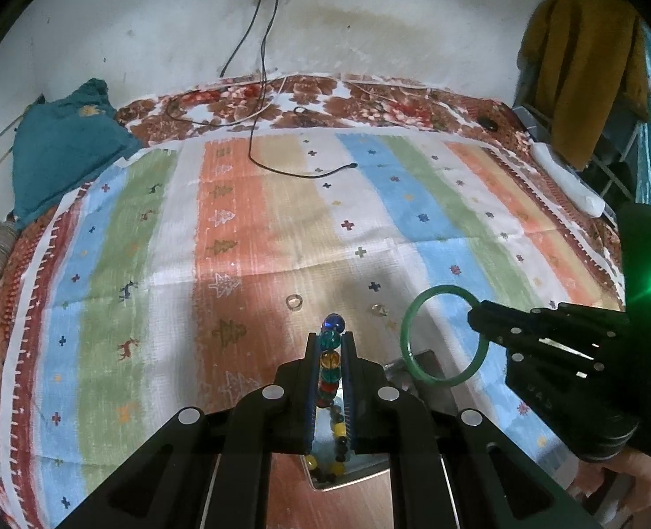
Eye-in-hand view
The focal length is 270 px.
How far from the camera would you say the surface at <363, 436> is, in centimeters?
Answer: 6.2 centimeters.
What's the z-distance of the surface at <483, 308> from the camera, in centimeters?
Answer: 16.9 centimeters.
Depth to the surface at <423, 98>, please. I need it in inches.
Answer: 32.5 inches.
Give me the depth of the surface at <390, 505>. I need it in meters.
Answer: 0.178 meters.
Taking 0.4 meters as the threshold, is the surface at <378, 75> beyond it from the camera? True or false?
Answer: True.
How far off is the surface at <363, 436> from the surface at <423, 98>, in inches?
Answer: 42.4 inches.
